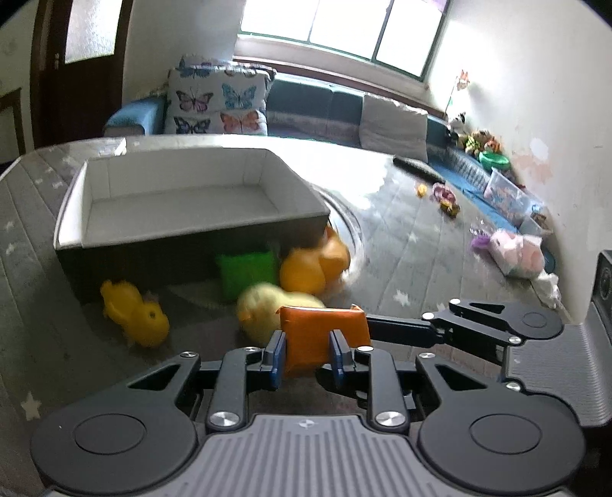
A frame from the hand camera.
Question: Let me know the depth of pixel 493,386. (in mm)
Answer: Its depth is about 65 millimeters.

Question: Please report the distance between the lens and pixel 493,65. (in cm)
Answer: Pixel 493,65 sits about 158.7 centimeters away.

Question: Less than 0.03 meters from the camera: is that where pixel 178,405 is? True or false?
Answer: false

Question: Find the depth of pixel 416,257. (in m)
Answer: Looks like 0.401 meters.

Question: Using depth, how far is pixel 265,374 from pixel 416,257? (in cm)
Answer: Roughly 35.4 centimeters.

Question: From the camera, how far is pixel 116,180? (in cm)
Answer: The depth is 31.1 centimeters.

